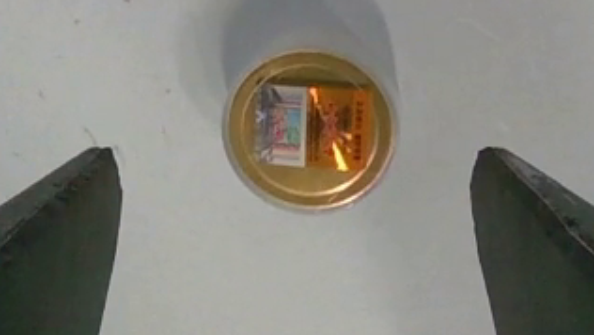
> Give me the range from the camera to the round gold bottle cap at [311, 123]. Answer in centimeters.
17.5
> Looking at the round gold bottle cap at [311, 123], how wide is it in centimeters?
3.7
